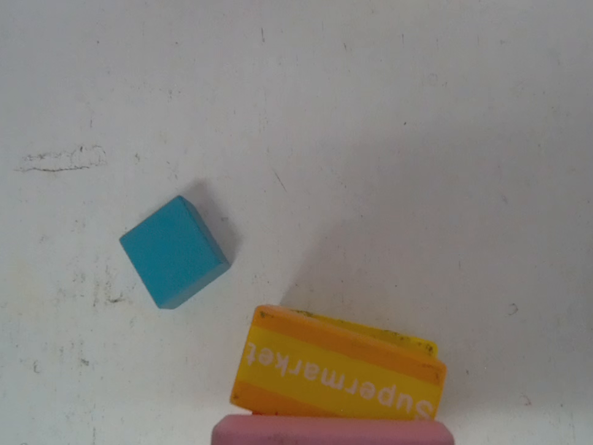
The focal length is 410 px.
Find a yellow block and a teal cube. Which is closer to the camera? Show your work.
Yellow block: at (319, 366), depth ≈ 11.6 cm
Teal cube: at (172, 248), depth ≈ 15.3 cm
Compare the depths: 11.6 < 15.3
Closer to the camera: yellow block
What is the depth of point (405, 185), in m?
0.163
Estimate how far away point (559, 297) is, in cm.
15.4
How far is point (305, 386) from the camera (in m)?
0.116
